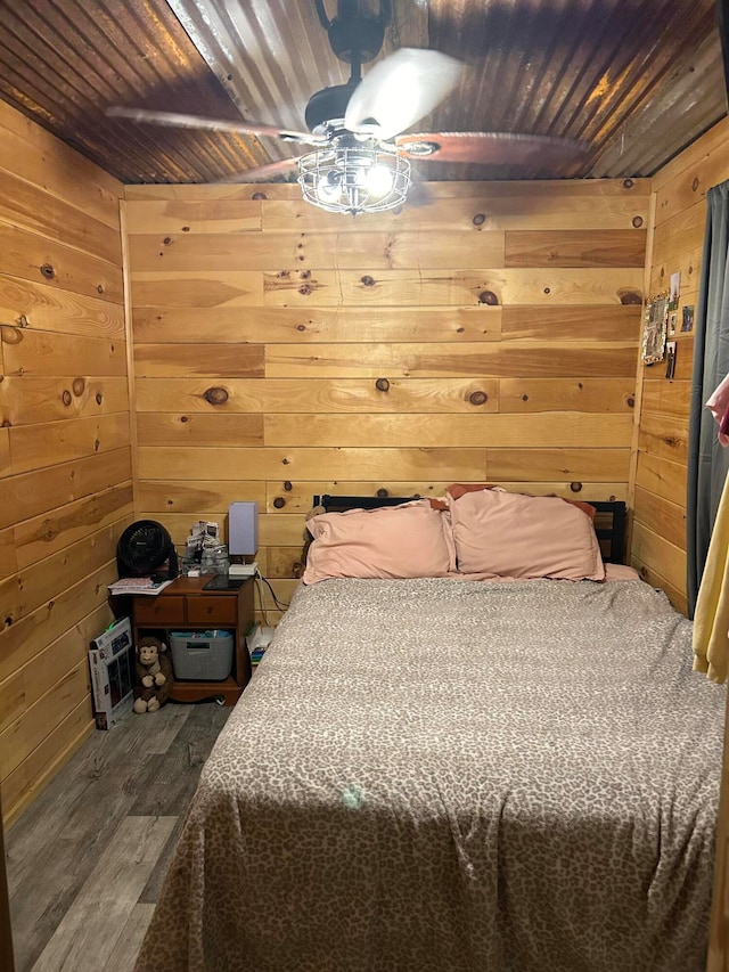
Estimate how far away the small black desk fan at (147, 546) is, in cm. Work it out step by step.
Endpoints: (115, 556), (177, 556)
Physical size ≈ 29.2 cm
Size in the image = 177 - 115 = 62 px
Focal length ≈ 690 px
Depth = focal length * physical size / size in the image = 690 * 29.2 / 62 = 325.0 cm
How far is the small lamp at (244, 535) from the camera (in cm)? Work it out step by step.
Endpoints: (242, 501), (242, 577)
Physical size ≈ 36.7 cm
Size in the image = 577 - 501 = 76 px
Depth = focal length * physical size / size in the image = 690 * 36.7 / 76 = 333.2 cm
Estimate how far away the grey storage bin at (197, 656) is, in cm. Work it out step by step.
Endpoints: (170, 656), (233, 656)
Physical size ≈ 28.7 cm
Size in the image = 233 - 170 = 63 px
Depth = focal length * physical size / size in the image = 690 * 28.7 / 63 = 314.3 cm
